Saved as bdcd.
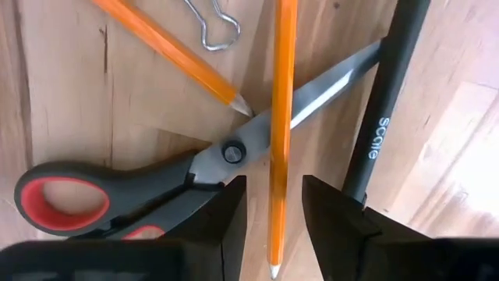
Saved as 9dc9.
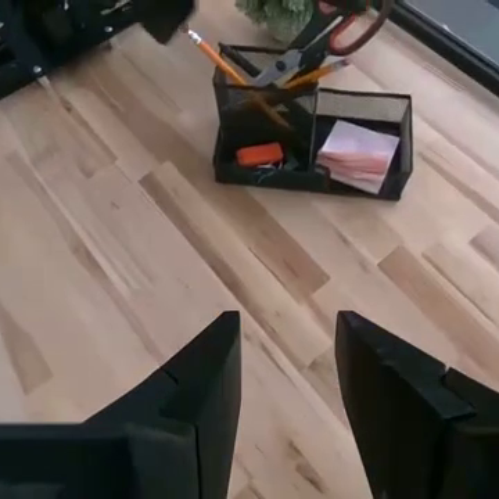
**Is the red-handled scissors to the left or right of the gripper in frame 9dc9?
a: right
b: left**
a

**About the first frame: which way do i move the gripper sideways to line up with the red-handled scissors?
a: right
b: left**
b

